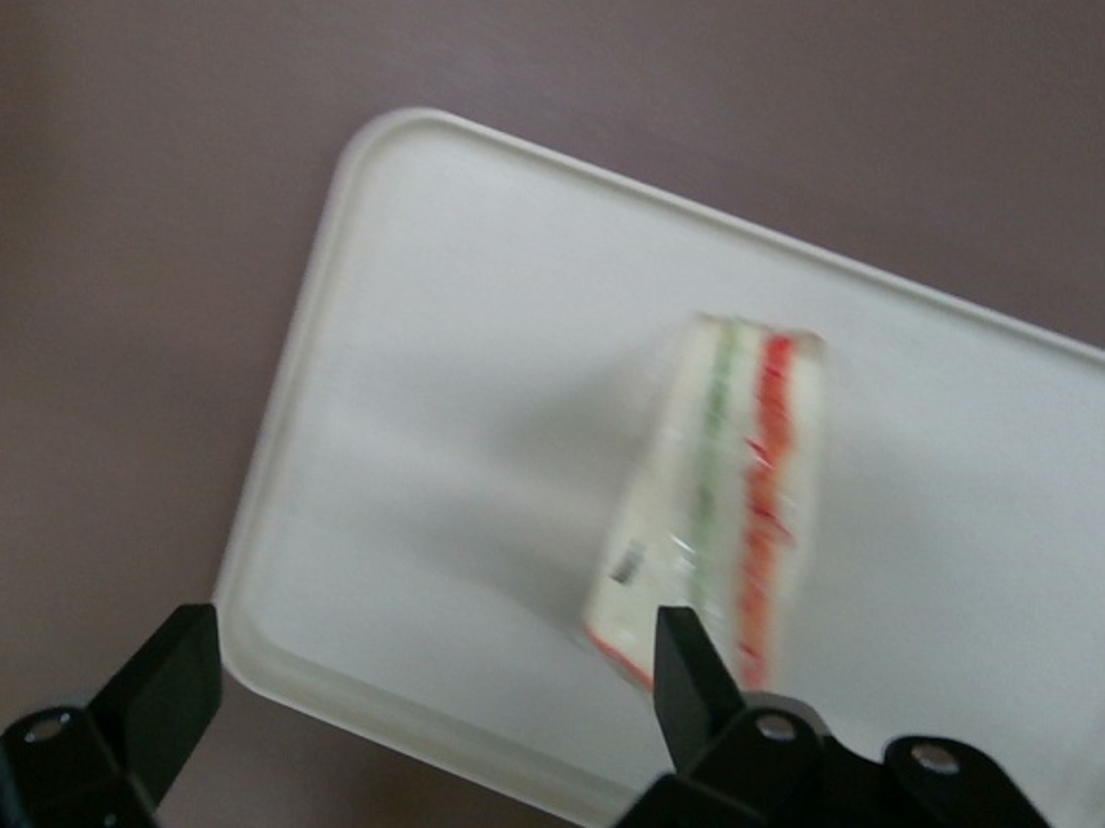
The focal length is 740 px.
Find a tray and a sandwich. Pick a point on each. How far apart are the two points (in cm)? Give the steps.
Tray: pixel (457, 331), depth ≈ 30.4 cm
Sandwich: pixel (723, 486), depth ≈ 30.0 cm
Gap across the image ≈ 12.5 cm
Depth gap = 30.4 - 30.0 = 0.4 cm
Straight-line distance = sqrt(gap across the image^2 + depth gap^2) = sqrt(12.5^2 + 0.4^2) = 12.5 cm
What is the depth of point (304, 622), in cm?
33.7
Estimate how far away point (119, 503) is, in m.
0.340
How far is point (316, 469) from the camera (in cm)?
32.3
